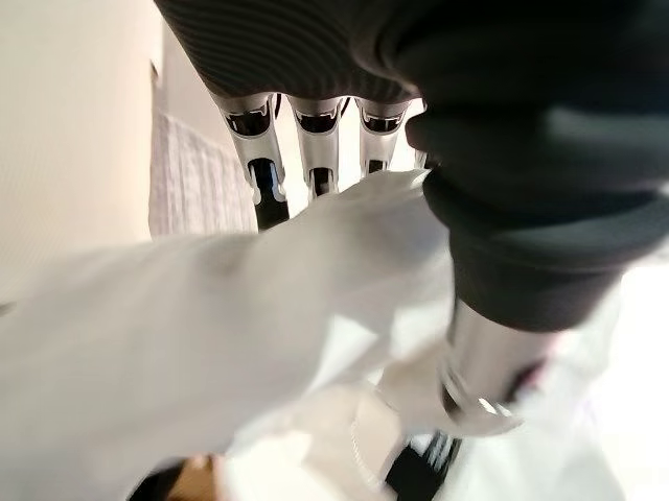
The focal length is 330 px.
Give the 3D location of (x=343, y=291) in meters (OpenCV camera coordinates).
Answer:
(0.000, 0.007, 0.100)

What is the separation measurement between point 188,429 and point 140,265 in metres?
0.072

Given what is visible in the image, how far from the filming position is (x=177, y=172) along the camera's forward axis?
3.189 feet

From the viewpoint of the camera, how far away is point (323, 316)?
100 mm

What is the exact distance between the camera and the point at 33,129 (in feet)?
0.899

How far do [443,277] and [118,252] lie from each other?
0.363 ft

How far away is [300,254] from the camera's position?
10.5cm

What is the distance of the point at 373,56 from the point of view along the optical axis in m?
0.064

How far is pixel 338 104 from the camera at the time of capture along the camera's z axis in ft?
0.404

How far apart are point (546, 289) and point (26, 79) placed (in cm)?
40.0

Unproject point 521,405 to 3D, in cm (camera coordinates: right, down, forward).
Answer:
(5.8, 4.5, 10.7)

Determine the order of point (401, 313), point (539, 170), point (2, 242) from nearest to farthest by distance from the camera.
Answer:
point (539, 170) < point (401, 313) < point (2, 242)

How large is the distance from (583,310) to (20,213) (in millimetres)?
382

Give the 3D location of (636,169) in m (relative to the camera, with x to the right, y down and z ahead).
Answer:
(0.048, -0.016, 0.053)

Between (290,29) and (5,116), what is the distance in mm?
329

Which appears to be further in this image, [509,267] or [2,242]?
[2,242]

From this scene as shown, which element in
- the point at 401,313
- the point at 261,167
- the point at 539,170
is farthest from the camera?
the point at 261,167

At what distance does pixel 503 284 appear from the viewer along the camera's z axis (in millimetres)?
70

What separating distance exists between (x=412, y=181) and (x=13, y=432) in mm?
205

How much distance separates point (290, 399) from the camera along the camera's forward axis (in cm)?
11.0

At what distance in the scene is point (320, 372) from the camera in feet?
0.336

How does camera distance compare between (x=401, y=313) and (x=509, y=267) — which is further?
(x=401, y=313)

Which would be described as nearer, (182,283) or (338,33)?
(338,33)
